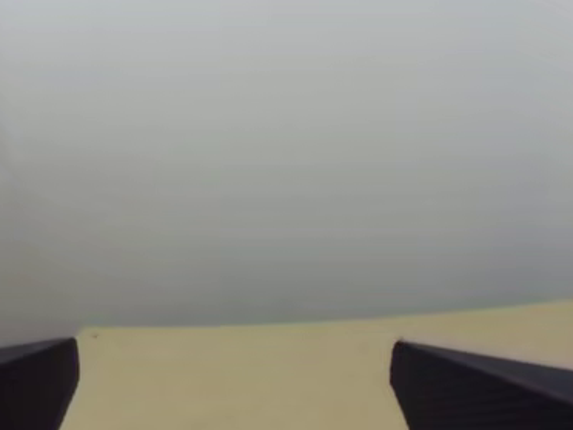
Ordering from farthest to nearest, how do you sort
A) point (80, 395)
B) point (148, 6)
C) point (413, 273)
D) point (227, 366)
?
1. point (413, 273)
2. point (148, 6)
3. point (227, 366)
4. point (80, 395)

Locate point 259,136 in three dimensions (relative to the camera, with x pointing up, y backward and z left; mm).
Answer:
(99, -664, 33)

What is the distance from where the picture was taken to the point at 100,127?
65.9 centimetres

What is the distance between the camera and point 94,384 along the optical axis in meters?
0.364

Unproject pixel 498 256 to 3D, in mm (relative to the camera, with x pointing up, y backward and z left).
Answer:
(-57, -699, -296)

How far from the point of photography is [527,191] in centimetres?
68.3

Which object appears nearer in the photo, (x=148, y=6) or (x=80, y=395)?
(x=80, y=395)

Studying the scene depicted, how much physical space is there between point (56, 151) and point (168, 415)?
1.525 ft

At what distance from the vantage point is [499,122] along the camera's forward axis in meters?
0.664

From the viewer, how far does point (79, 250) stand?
69.0 centimetres

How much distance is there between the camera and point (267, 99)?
65.6cm

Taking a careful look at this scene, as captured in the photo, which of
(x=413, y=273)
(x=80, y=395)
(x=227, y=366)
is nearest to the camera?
(x=80, y=395)

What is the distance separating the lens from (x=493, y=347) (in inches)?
15.96

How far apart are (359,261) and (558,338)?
1.054 feet

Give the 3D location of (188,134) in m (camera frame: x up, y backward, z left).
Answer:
(0.102, -0.663, 0.123)

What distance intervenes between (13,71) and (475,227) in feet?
2.187

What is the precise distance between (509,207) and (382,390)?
0.427m

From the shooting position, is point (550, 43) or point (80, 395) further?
point (550, 43)

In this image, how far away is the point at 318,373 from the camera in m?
0.385

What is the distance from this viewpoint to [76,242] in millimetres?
689

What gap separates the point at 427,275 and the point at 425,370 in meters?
0.632

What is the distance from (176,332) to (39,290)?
1.153 feet

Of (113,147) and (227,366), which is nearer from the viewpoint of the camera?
(227,366)
